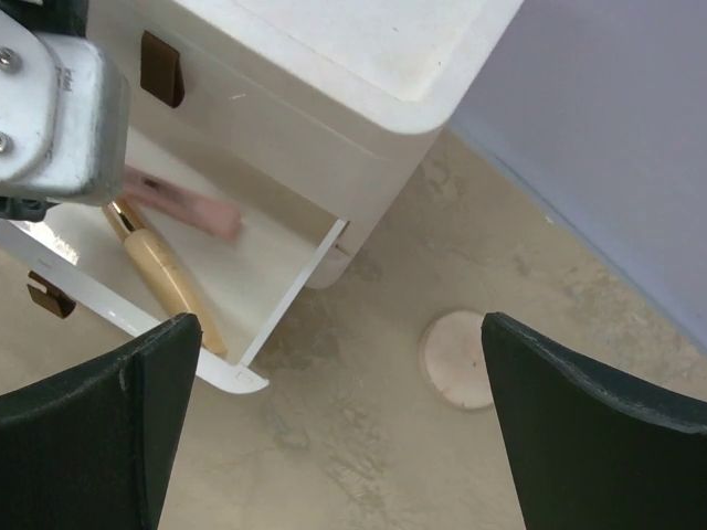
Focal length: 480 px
the spot at pixel column 164, row 391 depth value (metres) ... 0.117
the spot at pixel column 346, row 410 depth value (metres) ... 0.407
the spot at pixel column 576, row 24 depth value (metres) ... 0.397
the spot at pixel column 255, row 449 depth value (metres) ... 0.381
the spot at pixel column 541, row 170 depth value (metres) ... 0.514
the spot at pixel column 303, row 310 depth value (metres) ... 0.425
